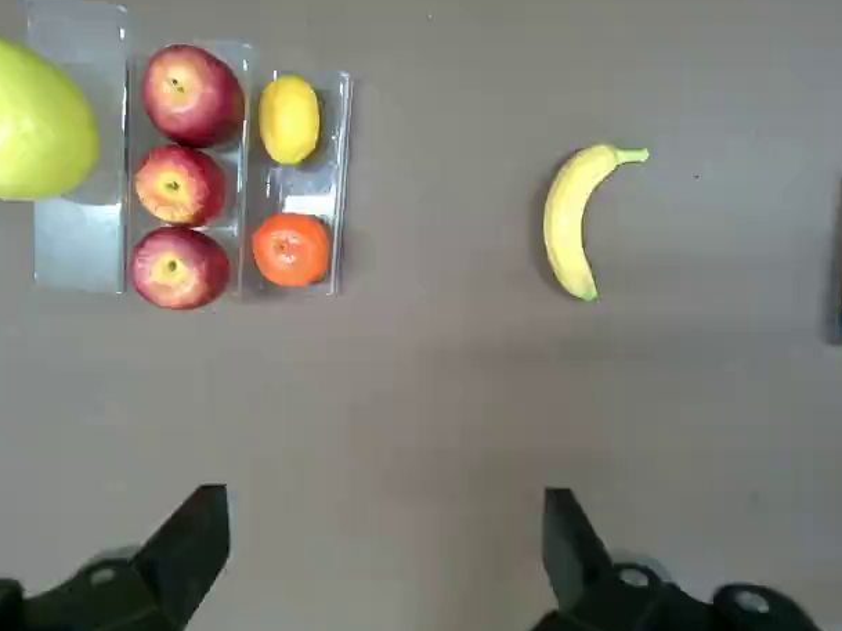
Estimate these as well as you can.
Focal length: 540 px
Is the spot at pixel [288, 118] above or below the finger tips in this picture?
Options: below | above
above
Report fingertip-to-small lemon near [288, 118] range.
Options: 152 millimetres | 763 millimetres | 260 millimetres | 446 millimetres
446 millimetres
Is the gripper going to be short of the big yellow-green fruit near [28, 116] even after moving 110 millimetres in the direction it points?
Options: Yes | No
Yes
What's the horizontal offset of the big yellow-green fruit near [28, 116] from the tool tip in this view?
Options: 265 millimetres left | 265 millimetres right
265 millimetres left
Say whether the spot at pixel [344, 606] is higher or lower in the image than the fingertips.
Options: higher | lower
lower
